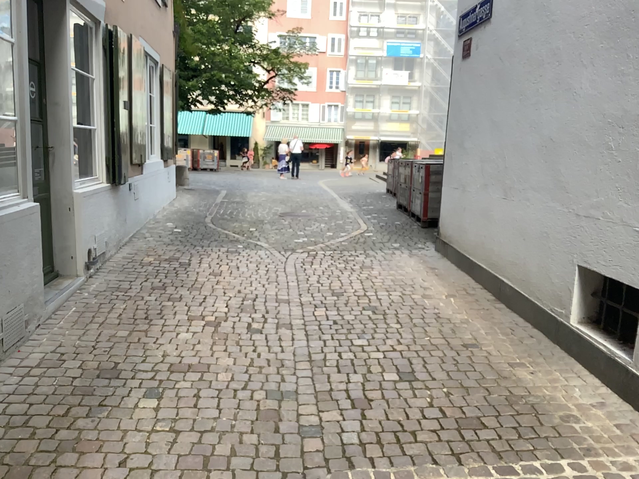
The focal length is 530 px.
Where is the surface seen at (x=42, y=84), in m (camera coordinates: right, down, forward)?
(-2.06, -1.17, 4.04)

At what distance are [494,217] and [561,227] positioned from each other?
3.57 ft

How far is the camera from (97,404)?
2615 millimetres

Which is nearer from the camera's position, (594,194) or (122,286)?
(594,194)

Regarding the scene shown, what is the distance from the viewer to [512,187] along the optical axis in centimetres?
427

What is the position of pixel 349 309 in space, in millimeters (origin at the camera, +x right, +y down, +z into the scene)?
(278, 549, 4207)

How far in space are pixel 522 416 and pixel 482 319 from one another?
1415mm

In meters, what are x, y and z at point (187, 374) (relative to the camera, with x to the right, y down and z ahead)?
(-0.71, 0.75, 2.99)

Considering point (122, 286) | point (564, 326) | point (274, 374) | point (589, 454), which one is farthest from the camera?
point (122, 286)

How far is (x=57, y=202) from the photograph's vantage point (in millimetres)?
4238

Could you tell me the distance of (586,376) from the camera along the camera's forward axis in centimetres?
308

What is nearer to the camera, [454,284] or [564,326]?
[564,326]

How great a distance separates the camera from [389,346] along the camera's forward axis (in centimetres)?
348

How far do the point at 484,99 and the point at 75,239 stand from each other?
383cm

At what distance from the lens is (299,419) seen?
260cm

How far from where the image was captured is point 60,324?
3600 mm

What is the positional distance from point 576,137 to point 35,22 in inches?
151

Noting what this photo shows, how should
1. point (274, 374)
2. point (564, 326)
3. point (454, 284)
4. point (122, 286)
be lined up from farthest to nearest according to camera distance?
point (454, 284) > point (122, 286) > point (564, 326) > point (274, 374)

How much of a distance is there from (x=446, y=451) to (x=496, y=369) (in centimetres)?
98

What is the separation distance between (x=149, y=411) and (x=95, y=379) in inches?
19.3

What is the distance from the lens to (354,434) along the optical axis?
2.48 meters

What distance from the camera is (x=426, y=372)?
312 cm
